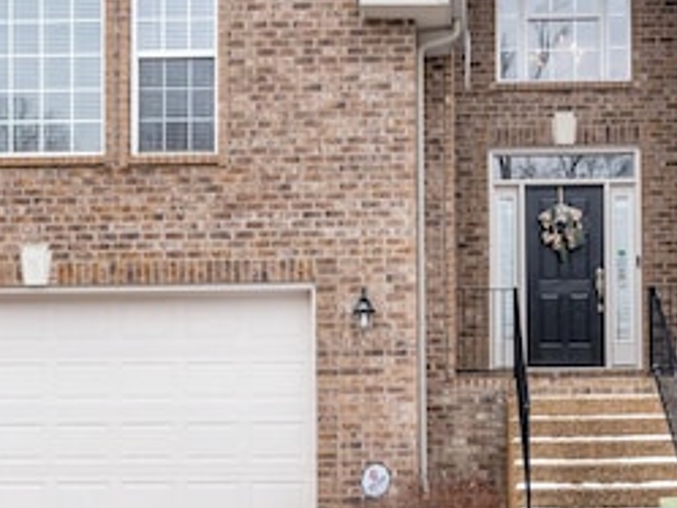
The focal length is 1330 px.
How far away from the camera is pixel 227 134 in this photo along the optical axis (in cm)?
1172

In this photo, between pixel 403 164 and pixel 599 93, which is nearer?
pixel 403 164

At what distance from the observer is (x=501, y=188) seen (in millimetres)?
14047

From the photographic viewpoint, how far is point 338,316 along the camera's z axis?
11658 millimetres

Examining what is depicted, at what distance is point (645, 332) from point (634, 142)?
79.2 inches

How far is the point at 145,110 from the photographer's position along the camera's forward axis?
11886 mm

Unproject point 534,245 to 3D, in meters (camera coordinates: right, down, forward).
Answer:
(2.09, -0.08, 14.05)

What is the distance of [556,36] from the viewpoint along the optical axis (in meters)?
13.9

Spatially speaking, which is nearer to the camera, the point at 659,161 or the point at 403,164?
the point at 403,164

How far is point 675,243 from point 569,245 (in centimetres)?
111

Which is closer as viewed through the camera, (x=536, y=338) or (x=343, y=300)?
(x=343, y=300)

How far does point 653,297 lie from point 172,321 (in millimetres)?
4444

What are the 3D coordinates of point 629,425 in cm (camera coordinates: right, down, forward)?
(257, 151, 1166)

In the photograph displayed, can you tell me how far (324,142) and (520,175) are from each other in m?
3.15

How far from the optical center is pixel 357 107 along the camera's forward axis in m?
11.6

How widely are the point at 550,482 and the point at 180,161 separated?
420 centimetres

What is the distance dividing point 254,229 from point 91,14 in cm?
242

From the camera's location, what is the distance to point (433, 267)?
41.5 ft

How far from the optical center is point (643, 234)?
13804mm

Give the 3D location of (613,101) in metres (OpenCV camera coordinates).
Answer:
(2.89, -1.60, 13.73)

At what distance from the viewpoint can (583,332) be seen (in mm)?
13995
